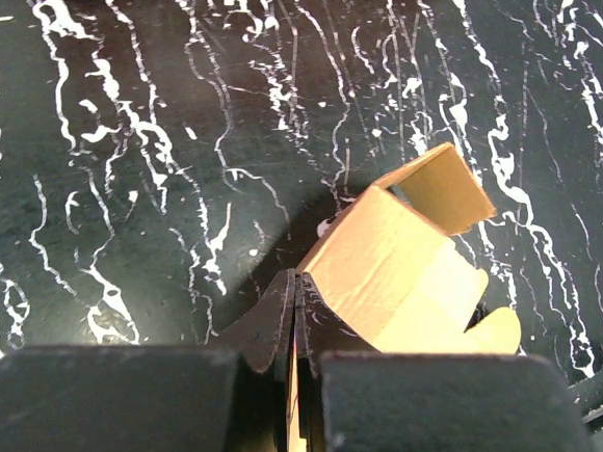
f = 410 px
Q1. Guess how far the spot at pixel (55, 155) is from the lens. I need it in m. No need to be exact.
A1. Along the camera's viewing axis, the spot at pixel (55, 155) is 0.26 m out.

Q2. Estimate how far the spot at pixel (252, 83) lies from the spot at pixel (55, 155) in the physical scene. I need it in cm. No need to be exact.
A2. The real-world distance between the spot at pixel (55, 155) and the spot at pixel (252, 83) is approximately 14 cm.

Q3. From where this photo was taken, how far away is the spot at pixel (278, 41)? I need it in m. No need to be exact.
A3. The spot at pixel (278, 41) has a depth from the camera of 0.31 m.

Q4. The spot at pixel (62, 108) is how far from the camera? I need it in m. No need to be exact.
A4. Along the camera's viewing axis, the spot at pixel (62, 108) is 0.27 m out.

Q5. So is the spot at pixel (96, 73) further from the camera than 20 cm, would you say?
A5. yep

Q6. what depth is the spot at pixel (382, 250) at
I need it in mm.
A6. Measured from the camera, the spot at pixel (382, 250) is 208 mm away.

